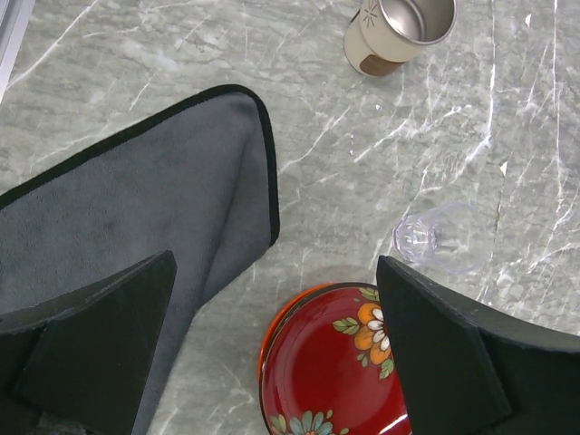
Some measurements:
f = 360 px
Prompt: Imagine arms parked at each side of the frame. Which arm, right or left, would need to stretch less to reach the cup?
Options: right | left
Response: right

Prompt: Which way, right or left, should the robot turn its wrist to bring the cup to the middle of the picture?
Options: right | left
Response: right

